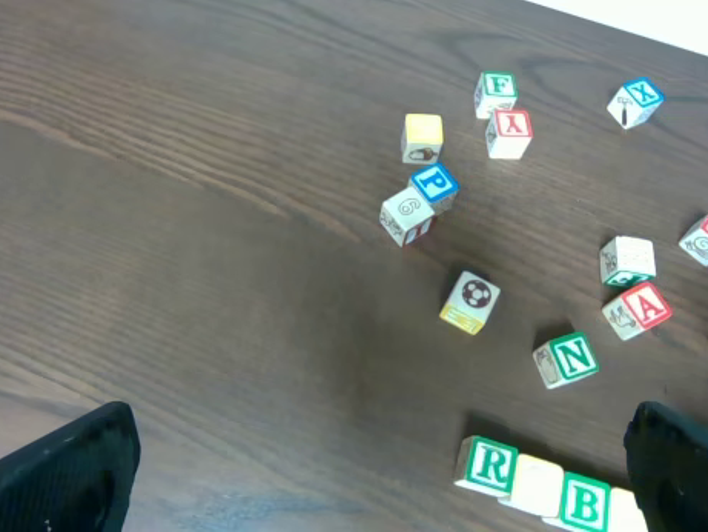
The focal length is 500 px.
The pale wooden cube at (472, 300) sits 26.7 centimeters from the gripper's fingertips.
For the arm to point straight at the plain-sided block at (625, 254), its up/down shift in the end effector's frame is 9.5 centimeters down.
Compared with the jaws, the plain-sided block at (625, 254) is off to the right.
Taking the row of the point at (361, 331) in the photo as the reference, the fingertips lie below it.
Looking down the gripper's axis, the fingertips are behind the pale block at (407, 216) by 28.4 centimeters.
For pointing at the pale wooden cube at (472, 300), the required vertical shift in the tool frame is down.
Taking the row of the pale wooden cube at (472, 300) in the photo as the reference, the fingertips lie below it.
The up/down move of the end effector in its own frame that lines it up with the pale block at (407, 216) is 6.8 centimeters down.
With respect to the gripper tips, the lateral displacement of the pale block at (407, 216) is 2.2 centimeters to the right.
